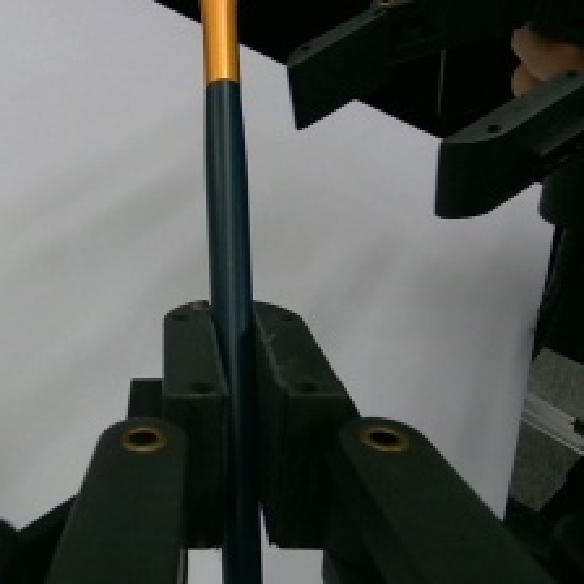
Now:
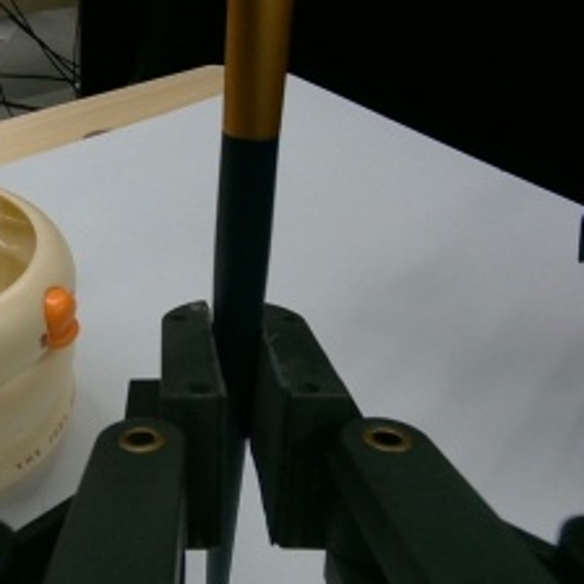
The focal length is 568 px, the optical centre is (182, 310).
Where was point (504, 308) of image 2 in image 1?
[282, 196]
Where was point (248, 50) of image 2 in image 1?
moved
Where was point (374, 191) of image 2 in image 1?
[164, 86]
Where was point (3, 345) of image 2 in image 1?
out of view
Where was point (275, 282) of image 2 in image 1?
[41, 173]
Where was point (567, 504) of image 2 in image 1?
hidden
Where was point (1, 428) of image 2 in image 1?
out of view
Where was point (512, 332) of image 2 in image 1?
[286, 217]
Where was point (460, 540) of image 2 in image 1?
on the gripper
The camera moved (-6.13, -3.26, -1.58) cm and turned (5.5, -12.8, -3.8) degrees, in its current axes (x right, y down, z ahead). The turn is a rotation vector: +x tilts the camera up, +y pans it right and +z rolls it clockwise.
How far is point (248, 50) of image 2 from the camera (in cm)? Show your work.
Same point in image 1: it moved, so can't triangulate
Depth: about 7.3 cm
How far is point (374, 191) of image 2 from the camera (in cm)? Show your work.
Same point in image 1: (164, 86)
Lens distortion: small
With the camera's turn undone = (164, 86) rotated by (-5.5, 12.8, 3.8) degrees = (304, 147)
Disparity in x = 304 - 374 = -70 px
Pixels from centre = 304 - 182 = 122 px
Depth = (focal length * move right - pixels from centre * move ahead) / disparity = (568 * (-6.13) - 122 * (-1.58)) / (-70) = (-3481.84 - (-192.76)) / (-70) = -3289.08 / (-70) = 47.0 cm
